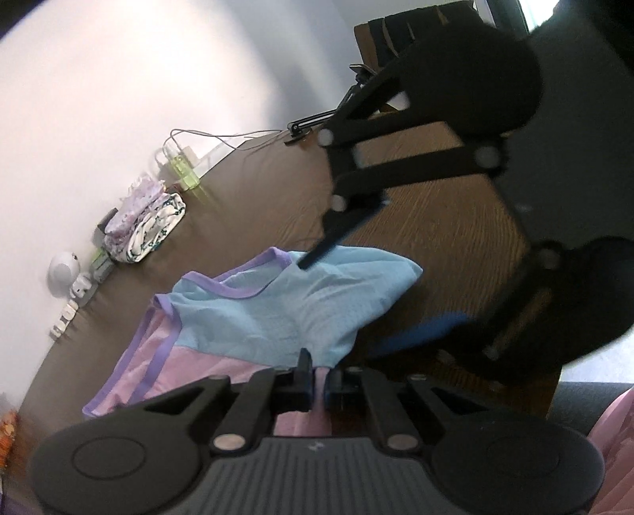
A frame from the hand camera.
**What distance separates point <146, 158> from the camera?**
around 61.3 cm

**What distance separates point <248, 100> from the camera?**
around 75.9 cm

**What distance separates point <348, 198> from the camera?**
around 12.7 cm

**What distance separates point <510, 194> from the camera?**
around 8.5 cm

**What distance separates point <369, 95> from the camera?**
around 9.9 cm

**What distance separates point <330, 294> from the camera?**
around 18.2 cm

